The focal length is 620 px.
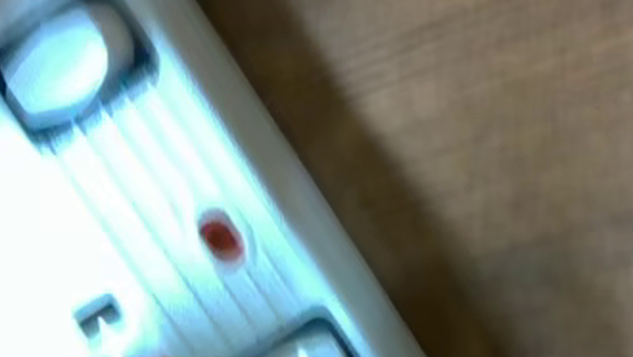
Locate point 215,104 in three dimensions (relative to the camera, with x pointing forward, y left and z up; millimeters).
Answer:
(84, 13, 10)

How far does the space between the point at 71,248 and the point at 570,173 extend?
72 millimetres

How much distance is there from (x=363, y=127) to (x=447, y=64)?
1.6cm

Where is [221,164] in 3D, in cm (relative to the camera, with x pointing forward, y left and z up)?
(8.4, 1.3, 0.2)

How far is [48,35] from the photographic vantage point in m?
0.082

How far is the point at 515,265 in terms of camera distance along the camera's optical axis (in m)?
0.096

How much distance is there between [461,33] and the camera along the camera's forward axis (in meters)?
0.090

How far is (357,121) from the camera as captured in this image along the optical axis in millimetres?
97

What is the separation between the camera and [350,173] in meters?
0.100

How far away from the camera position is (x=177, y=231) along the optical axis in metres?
0.085

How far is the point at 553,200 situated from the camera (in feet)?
0.301

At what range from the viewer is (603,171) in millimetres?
89

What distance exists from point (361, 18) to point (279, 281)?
4.0 cm

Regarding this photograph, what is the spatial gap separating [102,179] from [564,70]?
2.59 inches

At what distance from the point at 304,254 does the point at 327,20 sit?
0.116 feet

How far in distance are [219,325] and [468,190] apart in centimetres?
4.2

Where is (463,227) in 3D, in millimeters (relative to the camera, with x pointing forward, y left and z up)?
(97, -23, -8)

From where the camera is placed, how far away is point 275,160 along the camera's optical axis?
0.302 ft
